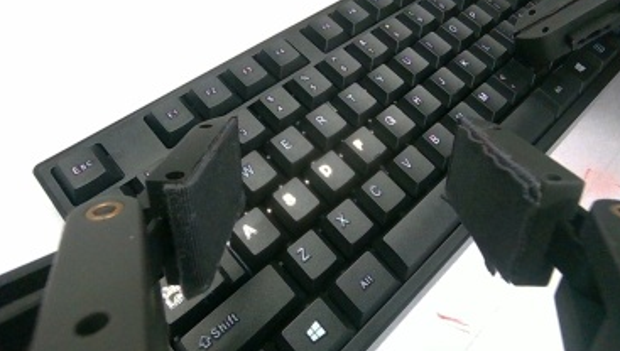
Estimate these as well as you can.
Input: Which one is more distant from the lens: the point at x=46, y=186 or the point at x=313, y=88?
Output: The point at x=313, y=88.
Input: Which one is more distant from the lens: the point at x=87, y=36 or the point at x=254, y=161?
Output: The point at x=87, y=36.
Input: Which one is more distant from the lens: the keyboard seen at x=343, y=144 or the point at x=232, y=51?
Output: The point at x=232, y=51.
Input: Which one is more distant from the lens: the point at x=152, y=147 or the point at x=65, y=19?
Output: The point at x=65, y=19.
